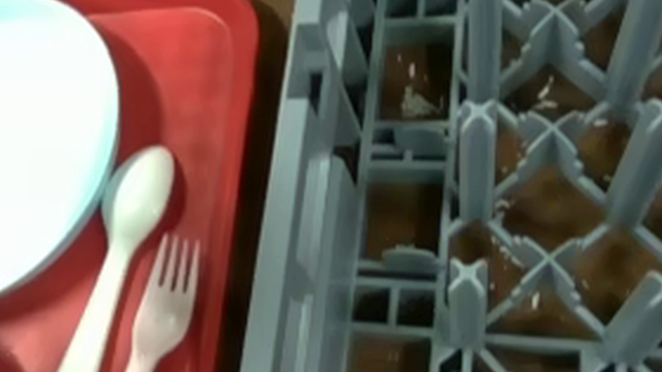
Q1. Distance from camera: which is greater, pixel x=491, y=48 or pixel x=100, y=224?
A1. Pixel x=100, y=224

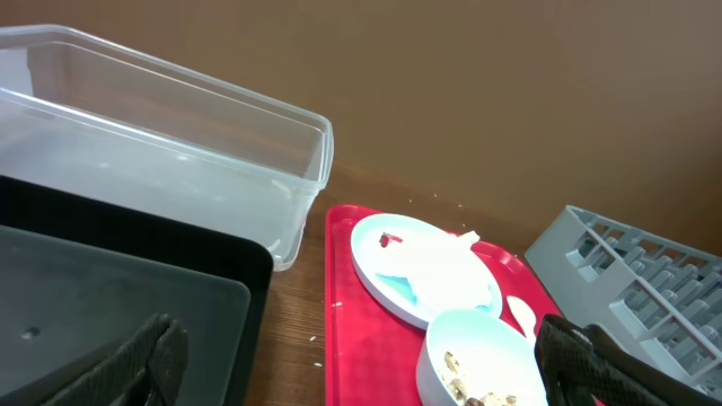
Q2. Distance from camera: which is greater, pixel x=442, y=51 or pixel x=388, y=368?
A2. Pixel x=442, y=51

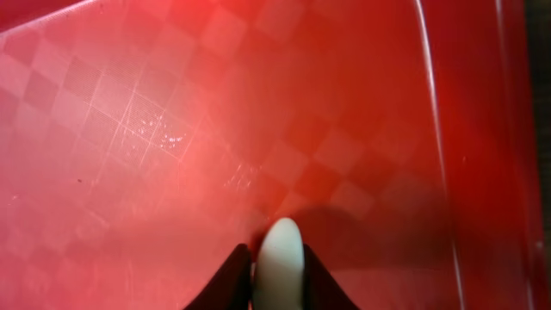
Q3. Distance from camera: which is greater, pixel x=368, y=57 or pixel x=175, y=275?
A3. Pixel x=175, y=275

